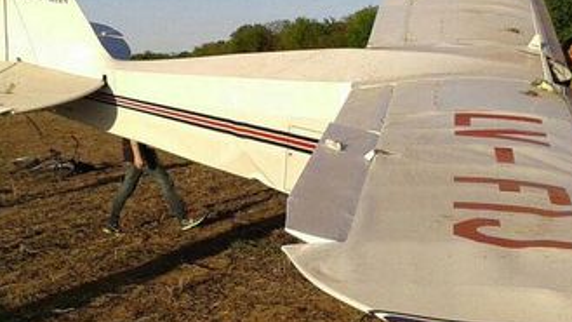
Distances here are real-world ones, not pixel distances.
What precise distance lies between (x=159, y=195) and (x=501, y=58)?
6.07 meters

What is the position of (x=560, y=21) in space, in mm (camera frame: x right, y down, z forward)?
(14860, -7577, 40776)

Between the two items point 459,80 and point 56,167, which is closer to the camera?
point 459,80

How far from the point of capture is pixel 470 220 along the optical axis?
334 cm

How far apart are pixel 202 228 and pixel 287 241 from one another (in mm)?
1513

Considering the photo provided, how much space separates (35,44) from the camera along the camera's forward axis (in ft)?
29.0

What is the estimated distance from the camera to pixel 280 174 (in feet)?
23.7

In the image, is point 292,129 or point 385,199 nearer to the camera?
point 385,199

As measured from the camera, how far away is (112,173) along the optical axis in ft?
46.8

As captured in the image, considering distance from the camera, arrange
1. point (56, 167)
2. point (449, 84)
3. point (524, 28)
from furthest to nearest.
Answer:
point (56, 167)
point (524, 28)
point (449, 84)

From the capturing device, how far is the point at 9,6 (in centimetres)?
888

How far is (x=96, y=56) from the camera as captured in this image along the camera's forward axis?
8.52 m

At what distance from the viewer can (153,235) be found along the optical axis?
910cm

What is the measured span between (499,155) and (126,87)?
509cm

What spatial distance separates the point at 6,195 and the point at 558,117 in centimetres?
951

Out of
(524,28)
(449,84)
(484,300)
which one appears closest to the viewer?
(484,300)

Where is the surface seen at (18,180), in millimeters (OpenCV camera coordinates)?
(-4516, 338, 13760)

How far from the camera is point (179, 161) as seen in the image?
1573cm

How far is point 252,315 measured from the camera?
613cm

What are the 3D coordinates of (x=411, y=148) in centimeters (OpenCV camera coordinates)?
(72, -7, 442)

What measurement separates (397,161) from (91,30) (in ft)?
17.4

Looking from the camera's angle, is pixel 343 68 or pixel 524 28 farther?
pixel 524 28

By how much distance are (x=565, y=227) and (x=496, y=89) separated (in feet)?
8.81
